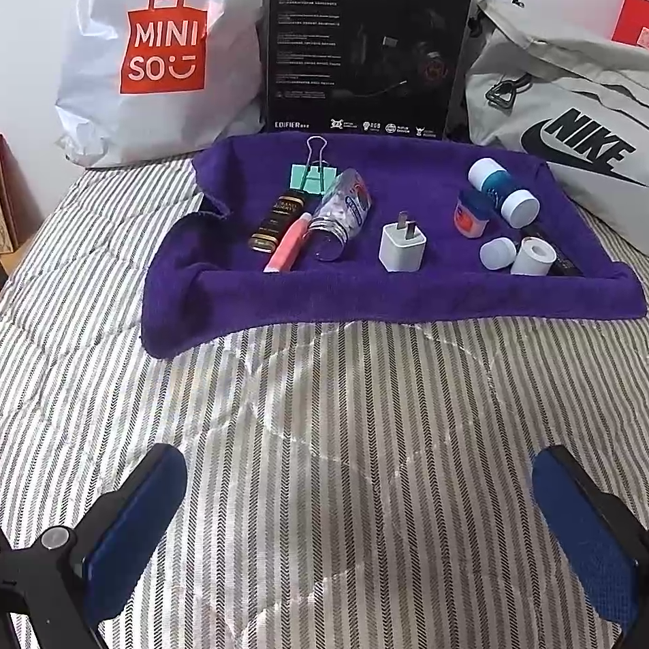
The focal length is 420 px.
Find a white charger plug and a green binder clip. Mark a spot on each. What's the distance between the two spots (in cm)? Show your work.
White charger plug: at (402, 248), depth: about 28.7 cm
Green binder clip: at (314, 173), depth: about 35.8 cm
Gap across the image: about 11.0 cm
Depth gap = 35.8 - 28.7 = 7.1 cm
Straight-line distance = sqrt(gap across the image^2 + depth gap^2) = sqrt(11.0^2 + 7.1^2) = 13.1 cm
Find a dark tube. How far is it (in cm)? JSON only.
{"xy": [273, 224], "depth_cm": 31.9}
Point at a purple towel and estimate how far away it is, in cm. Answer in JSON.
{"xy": [244, 292], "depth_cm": 25.2}
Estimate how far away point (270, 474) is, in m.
0.208
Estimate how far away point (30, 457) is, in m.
0.189
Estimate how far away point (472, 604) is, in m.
0.169
